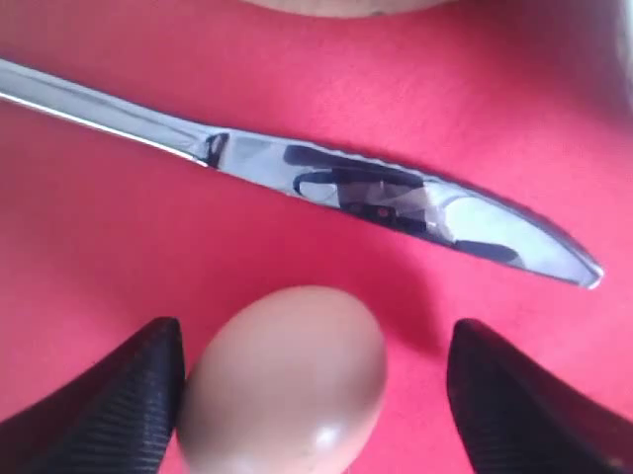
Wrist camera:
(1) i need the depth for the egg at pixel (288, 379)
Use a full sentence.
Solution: In camera coordinates, the egg at pixel (288, 379) has a depth of 0.102 metres.
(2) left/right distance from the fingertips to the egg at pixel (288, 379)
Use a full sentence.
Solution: The arm's lateral step to align the jaws with the egg at pixel (288, 379) is 0.007 metres left.
